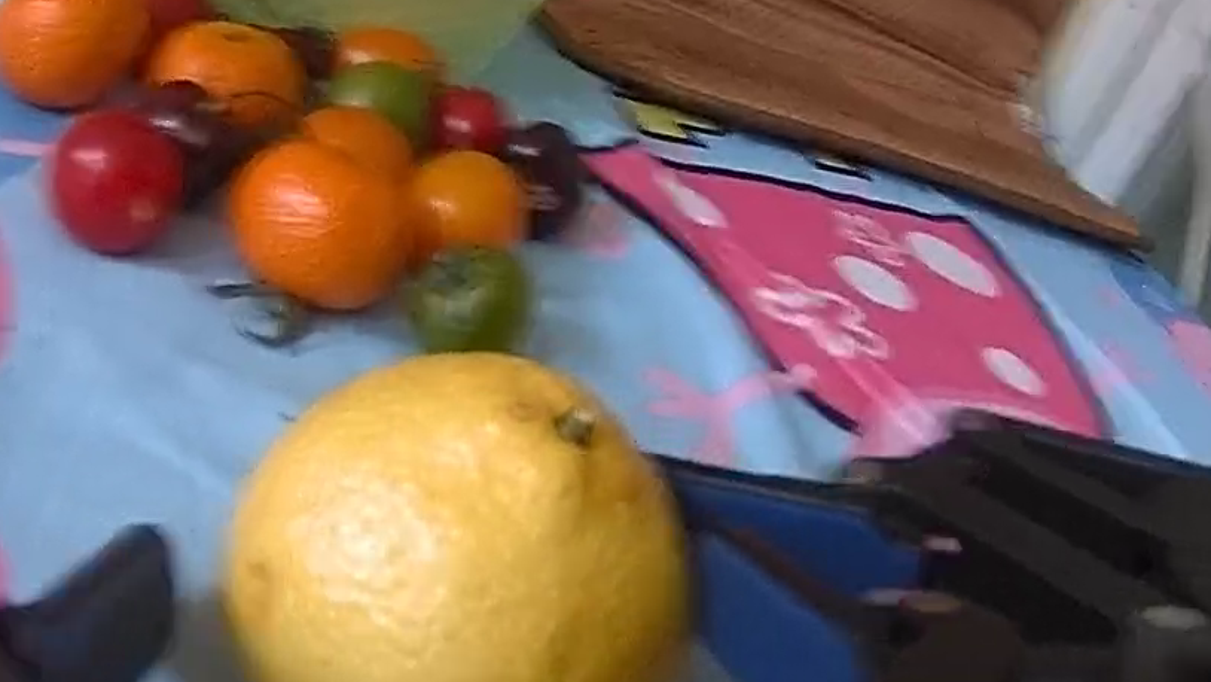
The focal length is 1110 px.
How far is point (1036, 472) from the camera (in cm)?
14.8
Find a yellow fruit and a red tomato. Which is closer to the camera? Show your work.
Yellow fruit: pixel (460, 556), depth ≈ 12.5 cm
Red tomato: pixel (112, 160), depth ≈ 21.3 cm
Depths: 12.5 < 21.3
Closer: yellow fruit
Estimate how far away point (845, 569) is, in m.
0.153
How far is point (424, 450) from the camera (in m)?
0.133
